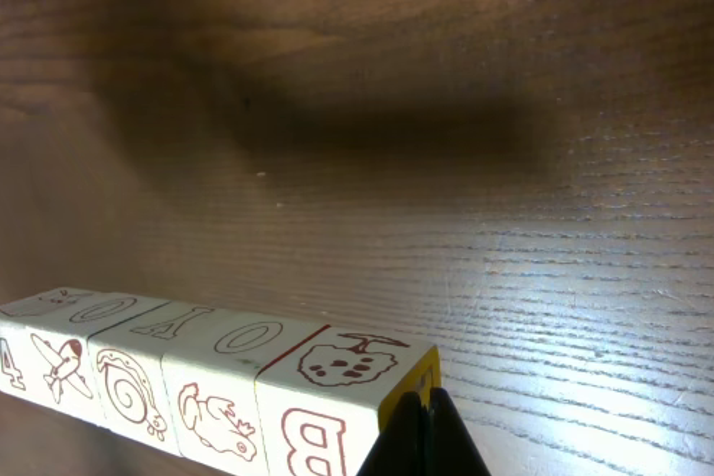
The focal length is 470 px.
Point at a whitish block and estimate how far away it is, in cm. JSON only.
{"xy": [331, 390], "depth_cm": 9.8}
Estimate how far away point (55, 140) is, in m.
0.306
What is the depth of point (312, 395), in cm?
9.7
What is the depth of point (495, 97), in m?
0.165
